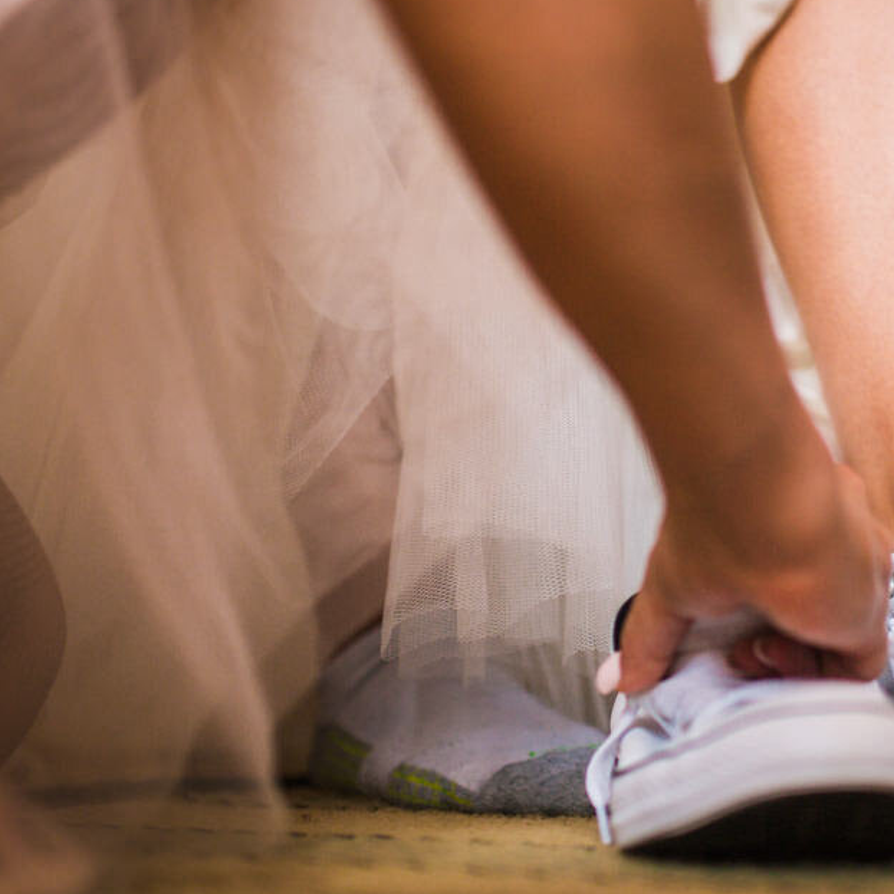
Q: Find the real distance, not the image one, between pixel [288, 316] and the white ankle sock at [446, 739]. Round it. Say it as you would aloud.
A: Nineteen centimetres
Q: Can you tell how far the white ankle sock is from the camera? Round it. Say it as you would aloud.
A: Sixty-seven centimetres
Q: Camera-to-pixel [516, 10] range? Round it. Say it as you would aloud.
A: Thirty-four centimetres
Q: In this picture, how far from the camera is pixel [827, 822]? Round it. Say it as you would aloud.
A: Forty-six centimetres
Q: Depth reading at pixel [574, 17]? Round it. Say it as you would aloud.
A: Thirty-four centimetres
